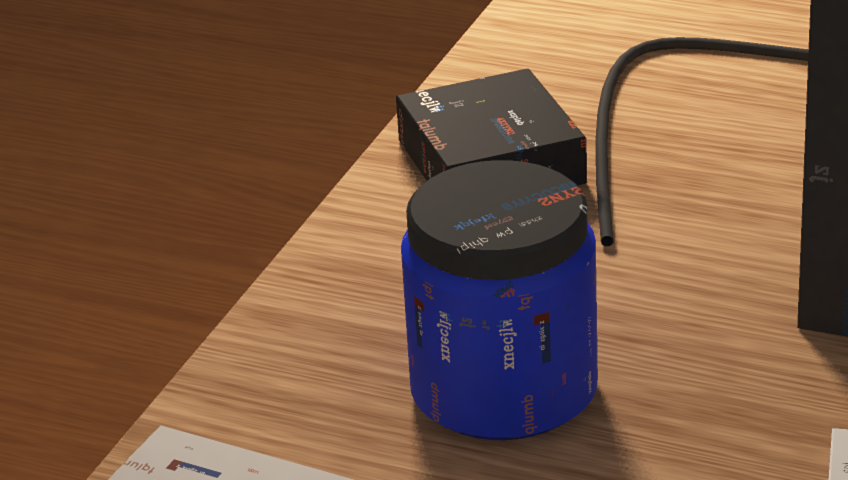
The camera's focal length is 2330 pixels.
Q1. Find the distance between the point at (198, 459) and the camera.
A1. 0.919 m

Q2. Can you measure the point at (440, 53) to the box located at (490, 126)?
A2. 1.897 m

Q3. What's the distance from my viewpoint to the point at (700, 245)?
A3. 1.139 m

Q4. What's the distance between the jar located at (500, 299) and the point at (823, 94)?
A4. 0.170 m

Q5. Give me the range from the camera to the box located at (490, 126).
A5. 1.192 m

